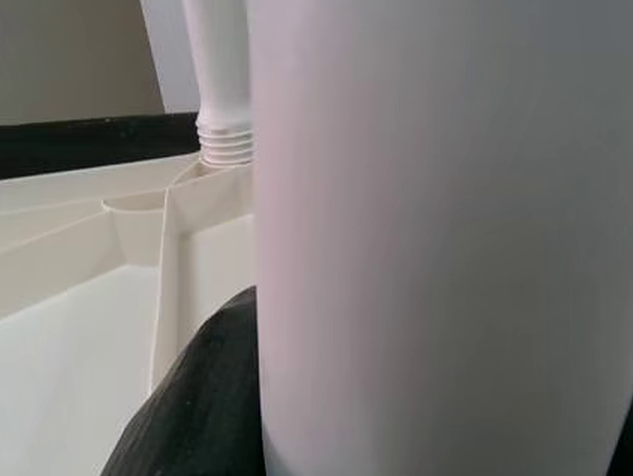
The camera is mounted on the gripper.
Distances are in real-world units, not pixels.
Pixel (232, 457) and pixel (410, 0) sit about 0.04 m from each other.
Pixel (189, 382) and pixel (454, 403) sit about 0.03 m from each other.
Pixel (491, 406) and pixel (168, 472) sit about 0.03 m from each other.
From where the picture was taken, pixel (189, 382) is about 0.06 m away.
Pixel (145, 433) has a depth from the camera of 0.06 m.
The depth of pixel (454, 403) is 0.05 m.
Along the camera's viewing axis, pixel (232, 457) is 0.06 m out.
